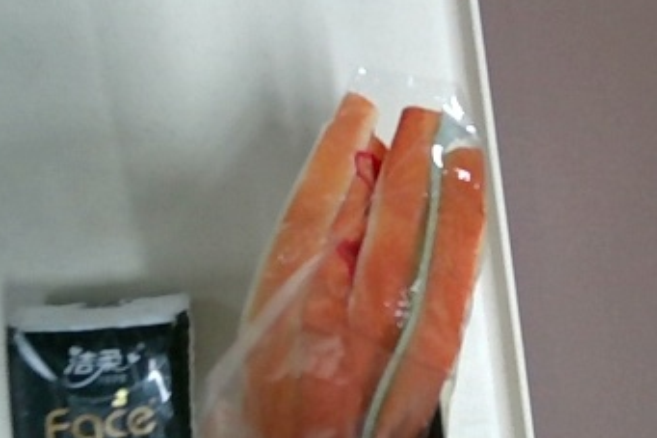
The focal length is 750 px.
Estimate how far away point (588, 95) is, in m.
0.305
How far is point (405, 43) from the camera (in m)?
0.282
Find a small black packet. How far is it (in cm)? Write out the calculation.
Position in the image: (99, 400)
Endpoints: (10, 412), (189, 399)
Apparent size = √((189 - 10)² + (412 - 399)²) = 179 px
Real size ≈ 5.2 cm
Depth = focal length × real size / apparent size = 750 × 5.2 / 179 = 21.8 cm
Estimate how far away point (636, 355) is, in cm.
31.2
